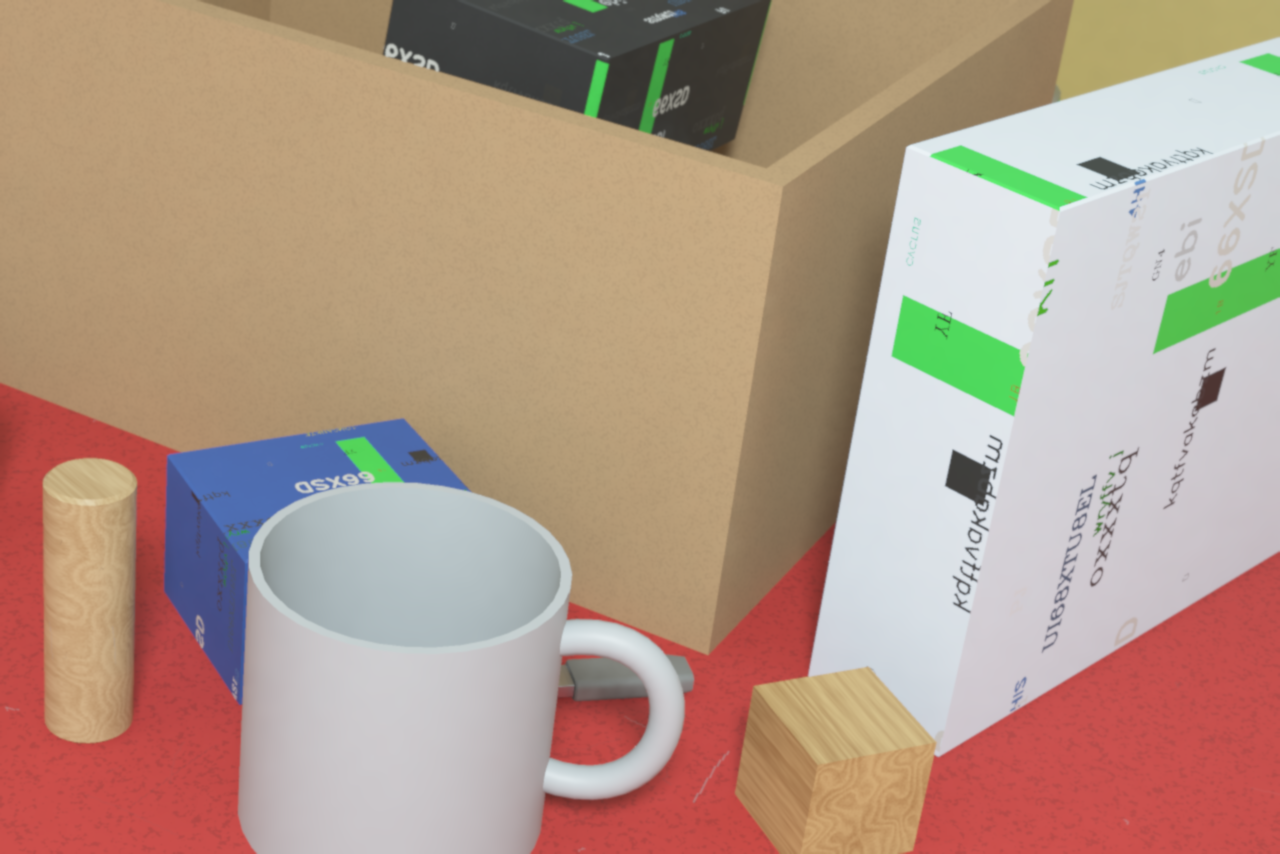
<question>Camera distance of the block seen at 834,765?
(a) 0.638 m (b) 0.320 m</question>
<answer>(a)</answer>
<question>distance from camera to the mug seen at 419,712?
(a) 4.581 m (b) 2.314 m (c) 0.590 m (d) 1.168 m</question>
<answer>(c)</answer>
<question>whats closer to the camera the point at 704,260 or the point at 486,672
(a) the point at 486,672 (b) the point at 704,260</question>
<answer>(a)</answer>
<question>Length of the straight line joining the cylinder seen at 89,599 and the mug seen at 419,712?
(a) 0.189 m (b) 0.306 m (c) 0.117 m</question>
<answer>(c)</answer>
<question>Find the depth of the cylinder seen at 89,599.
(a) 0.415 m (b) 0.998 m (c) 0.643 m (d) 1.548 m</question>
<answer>(c)</answer>
